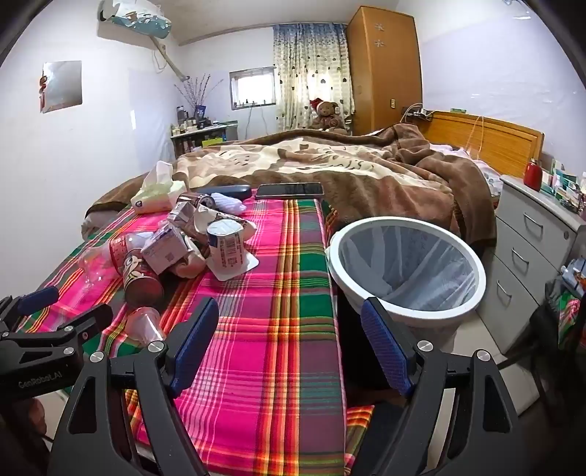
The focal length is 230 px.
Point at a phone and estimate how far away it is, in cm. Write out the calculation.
Pixel: (289, 190)
Edges: (256, 191), (323, 191)
Apparent size = 323 - 256 = 67 px
Actual size ≈ 15.6 cm
Distance = focal length × actual size / apparent size = 230 × 15.6 / 67 = 53.6 cm
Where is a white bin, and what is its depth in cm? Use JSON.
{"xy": [407, 267], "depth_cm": 39.6}
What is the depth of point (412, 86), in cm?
148.7
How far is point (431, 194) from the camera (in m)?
0.661
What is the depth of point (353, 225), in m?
0.361
